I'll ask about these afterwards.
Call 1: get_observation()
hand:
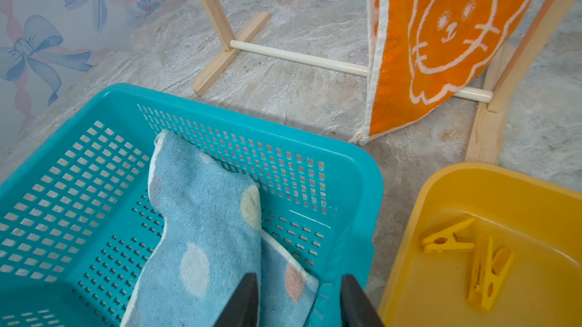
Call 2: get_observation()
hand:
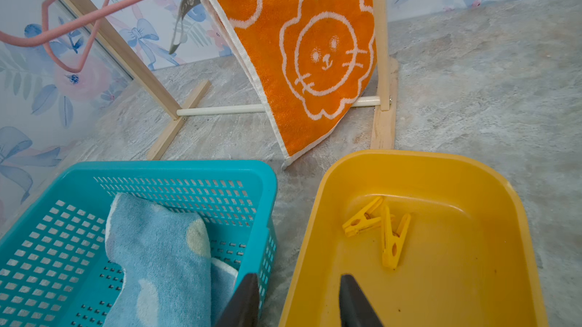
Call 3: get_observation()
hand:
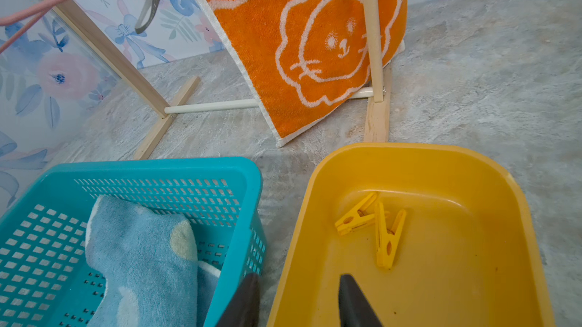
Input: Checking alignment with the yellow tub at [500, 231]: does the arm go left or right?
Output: Right.
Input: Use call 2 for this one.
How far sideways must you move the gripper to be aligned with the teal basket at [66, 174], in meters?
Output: Left by 0.343 meters.
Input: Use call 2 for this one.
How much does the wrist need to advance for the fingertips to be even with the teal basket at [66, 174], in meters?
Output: Roughly 0.230 meters.
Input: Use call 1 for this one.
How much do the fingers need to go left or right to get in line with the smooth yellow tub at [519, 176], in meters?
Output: Right by 0.174 meters.
